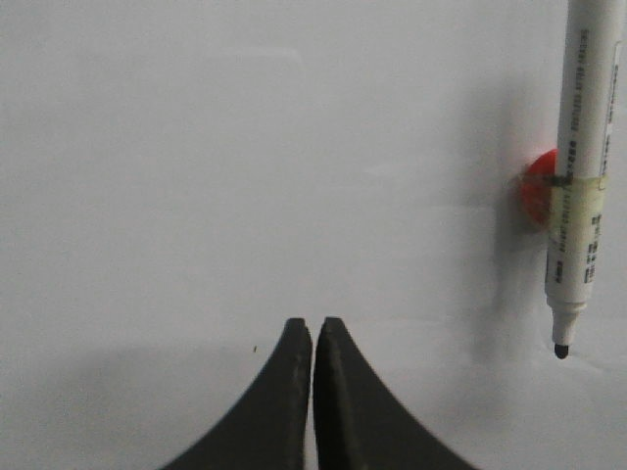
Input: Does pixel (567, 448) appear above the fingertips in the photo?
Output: no
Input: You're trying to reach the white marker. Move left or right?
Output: right
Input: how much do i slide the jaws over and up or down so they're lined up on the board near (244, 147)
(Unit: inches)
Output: left by 0.9 inches, up by 1.3 inches
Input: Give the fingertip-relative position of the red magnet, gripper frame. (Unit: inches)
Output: right by 3.1 inches, up by 0.8 inches, forward by 2.5 inches
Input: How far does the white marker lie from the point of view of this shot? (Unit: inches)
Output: 5.9 inches
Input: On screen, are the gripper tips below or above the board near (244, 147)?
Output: below
